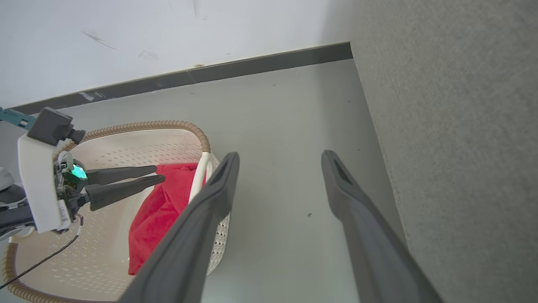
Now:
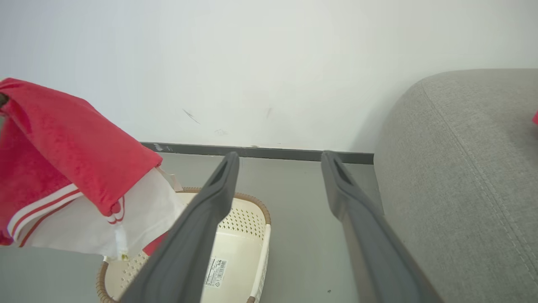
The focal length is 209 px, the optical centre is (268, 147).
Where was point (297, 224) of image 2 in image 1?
[265, 149]
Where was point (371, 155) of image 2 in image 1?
[347, 44]
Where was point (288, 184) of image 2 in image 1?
[249, 105]
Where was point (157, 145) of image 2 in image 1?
[85, 94]
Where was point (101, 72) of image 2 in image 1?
out of view
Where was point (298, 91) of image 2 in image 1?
out of view
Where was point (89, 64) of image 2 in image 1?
out of view
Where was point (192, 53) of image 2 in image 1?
out of view
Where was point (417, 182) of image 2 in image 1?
[416, 24]
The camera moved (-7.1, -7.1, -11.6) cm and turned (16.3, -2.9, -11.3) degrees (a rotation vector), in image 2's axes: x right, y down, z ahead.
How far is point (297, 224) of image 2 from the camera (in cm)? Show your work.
Match in image 1: (265, 149)
Lens distortion: small
With the camera's turn undone = (265, 149) rotated by (-16.3, 2.9, 11.3) degrees = (269, 210)
Disparity in x = 269 - 297 = -28 px
Pixels from centre = 269 - 268 = 1 px
Depth = (focal length * move right - pixels from centre * move ahead) / disparity = (209 * (-7.1) - 1 * (-11.6)) / (-28) = (-1483.9 - (-11.6)) / (-28) = -1472.3 / (-28) = 52.6 cm
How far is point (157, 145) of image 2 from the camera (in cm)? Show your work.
Match in image 1: (85, 94)
Lens distortion: too large to triangulate
Depth by eye ~ 77.0 cm
